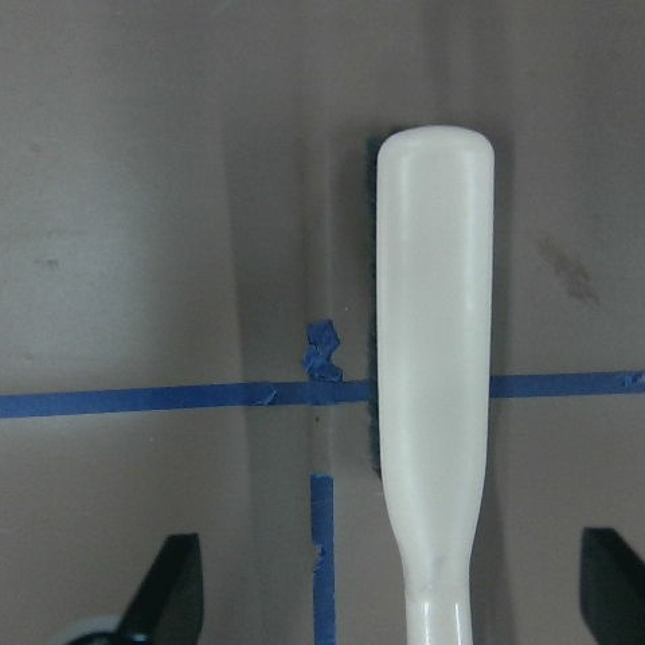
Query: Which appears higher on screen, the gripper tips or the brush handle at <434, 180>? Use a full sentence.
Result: In the picture, the brush handle at <434, 180> appears higher than the gripper tips.
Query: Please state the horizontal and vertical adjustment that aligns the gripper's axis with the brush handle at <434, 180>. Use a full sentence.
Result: It's 0.7 inches right and 3.9 inches up in the gripper's frame.
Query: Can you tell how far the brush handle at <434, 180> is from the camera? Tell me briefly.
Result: About 7.7 inches.
